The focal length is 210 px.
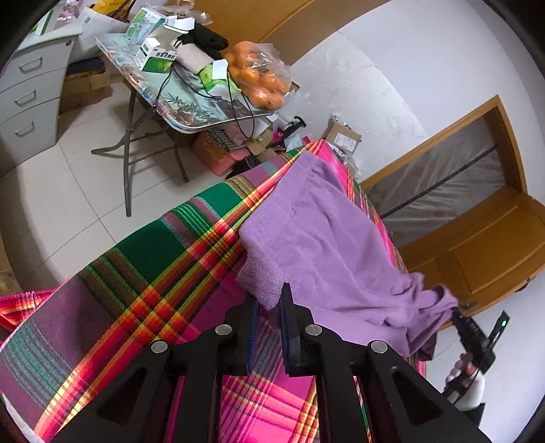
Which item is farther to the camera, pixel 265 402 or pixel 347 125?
pixel 347 125

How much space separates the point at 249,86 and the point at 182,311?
0.757 metres

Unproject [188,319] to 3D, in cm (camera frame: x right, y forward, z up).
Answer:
(-4.7, 10.6, -4.8)

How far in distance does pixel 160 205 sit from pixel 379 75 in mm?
1487

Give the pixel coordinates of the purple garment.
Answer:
(327, 239)

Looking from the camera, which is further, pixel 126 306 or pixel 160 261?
pixel 160 261

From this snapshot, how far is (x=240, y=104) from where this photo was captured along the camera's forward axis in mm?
598

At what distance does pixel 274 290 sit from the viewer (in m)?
0.111

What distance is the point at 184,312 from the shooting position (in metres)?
0.107

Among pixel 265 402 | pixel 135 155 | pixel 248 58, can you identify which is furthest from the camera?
pixel 135 155

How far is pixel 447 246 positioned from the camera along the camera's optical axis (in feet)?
4.102

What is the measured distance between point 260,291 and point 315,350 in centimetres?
4.7

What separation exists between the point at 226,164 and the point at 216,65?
27.93 inches

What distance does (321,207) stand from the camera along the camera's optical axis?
8.98 inches

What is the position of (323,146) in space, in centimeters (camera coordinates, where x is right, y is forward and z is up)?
(13.9, 51.8, 23.5)

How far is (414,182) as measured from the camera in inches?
56.47

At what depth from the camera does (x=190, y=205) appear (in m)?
0.145

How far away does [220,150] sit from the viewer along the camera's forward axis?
3.616ft
